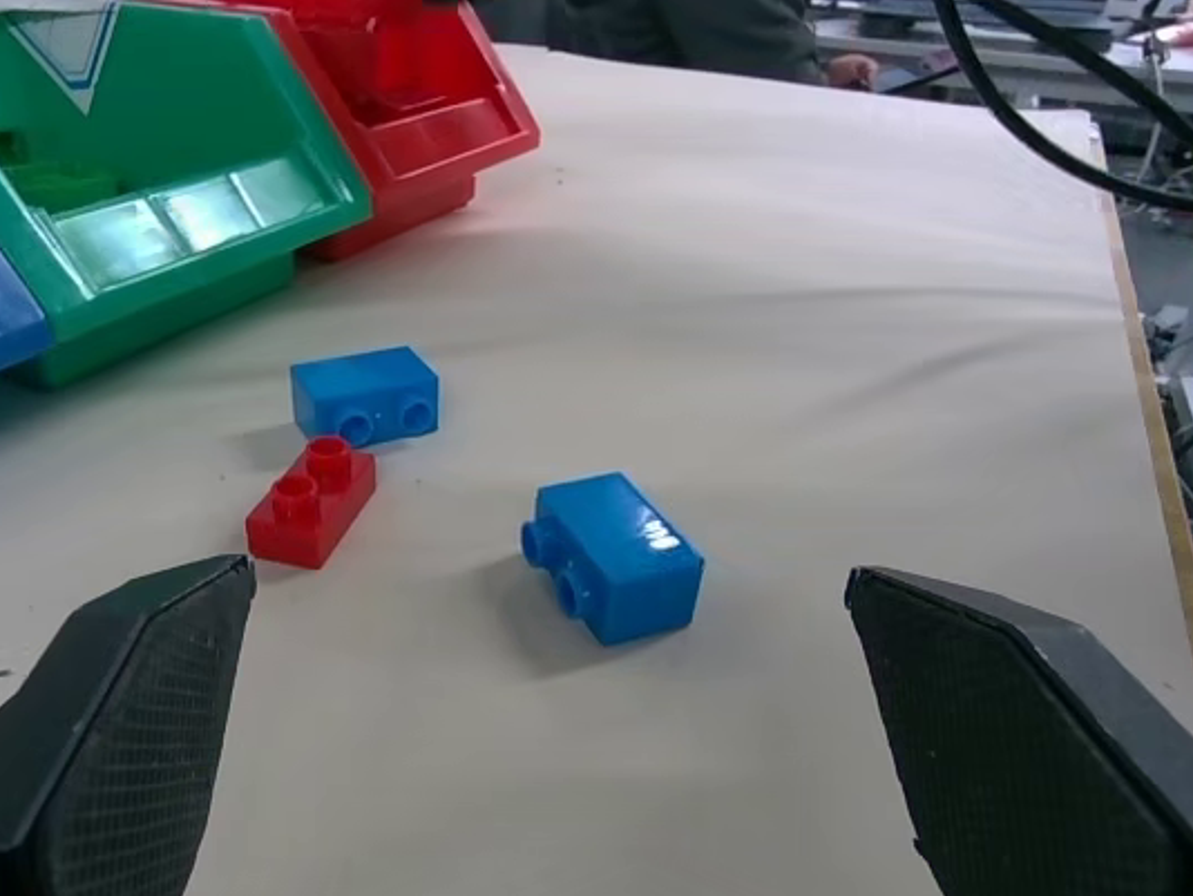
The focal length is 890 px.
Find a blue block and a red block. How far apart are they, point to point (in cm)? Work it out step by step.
Blue block: pixel (624, 568), depth ≈ 15.8 cm
Red block: pixel (298, 523), depth ≈ 17.6 cm
Gap across the image ≈ 6.3 cm
Depth gap = 17.6 - 15.8 = 1.8 cm
Straight-line distance = √(gap across the image² + depth gap²) = √(6.3² + 1.8²) = 6.6 cm
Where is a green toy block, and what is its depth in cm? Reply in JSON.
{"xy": [148, 211], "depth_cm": 22.2}
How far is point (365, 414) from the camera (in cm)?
21.1
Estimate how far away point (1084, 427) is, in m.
0.24
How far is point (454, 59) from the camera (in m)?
0.38
